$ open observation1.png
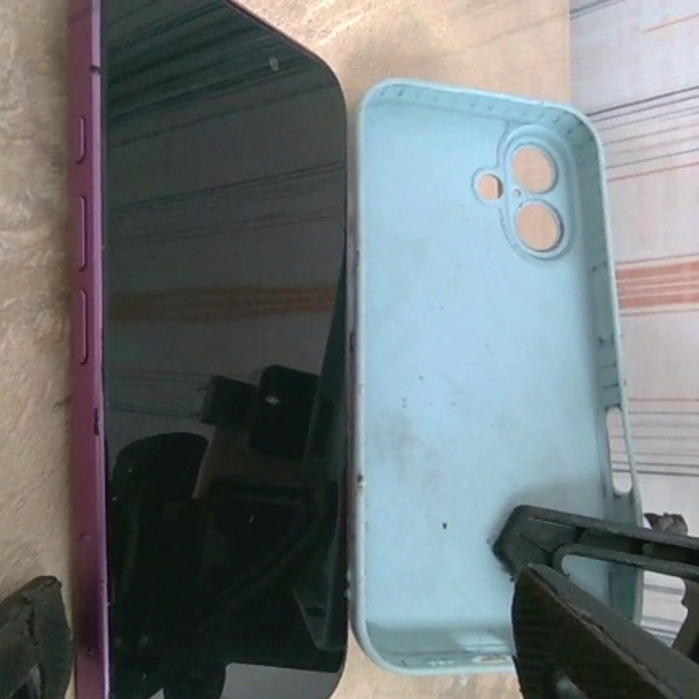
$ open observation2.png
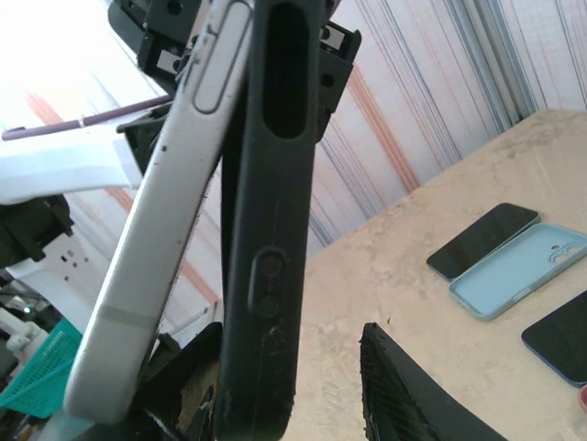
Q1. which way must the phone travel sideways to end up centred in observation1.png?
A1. Right.

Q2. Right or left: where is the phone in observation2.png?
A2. Right.

